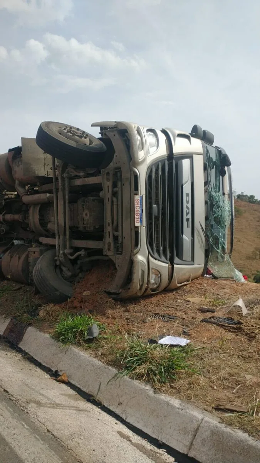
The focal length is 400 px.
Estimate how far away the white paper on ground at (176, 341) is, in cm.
368.0
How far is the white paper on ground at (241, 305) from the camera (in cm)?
459.0
